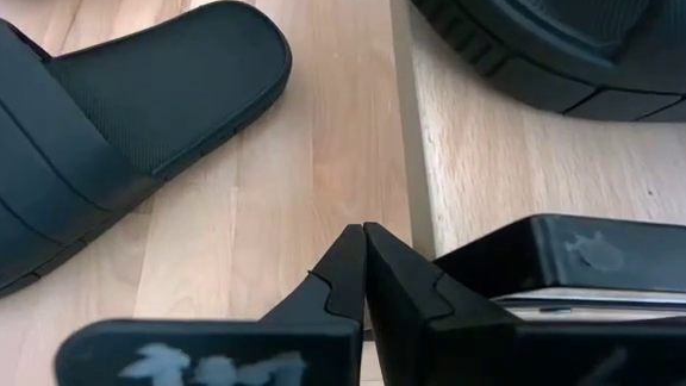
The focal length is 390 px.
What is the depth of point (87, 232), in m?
0.187
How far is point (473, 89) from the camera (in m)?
0.118
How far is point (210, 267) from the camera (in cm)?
21.3
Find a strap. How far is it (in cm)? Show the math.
Pixel: (1, 56)
Endpoints: (29, 138), (73, 101)
Span in the image = sqrt((73 - 29)^2 + (138 - 101)^2) = 57 px
Real span ≈ 2.3 cm
Distance from the camera = focal length * real span / span in the image = 390 * 2.3 / 57 = 15.7 cm
